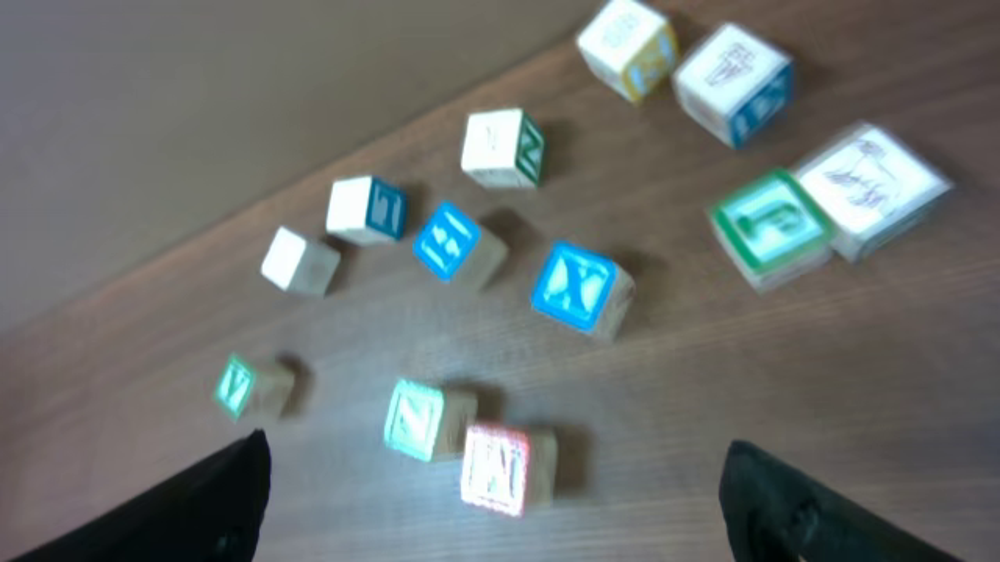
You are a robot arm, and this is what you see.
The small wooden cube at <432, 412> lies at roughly 22.9 cm from the camera.
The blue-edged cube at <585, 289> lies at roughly 20.6 cm from the camera.
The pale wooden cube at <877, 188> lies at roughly 16.5 cm from the camera.
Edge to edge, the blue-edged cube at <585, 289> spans 4.1 cm.
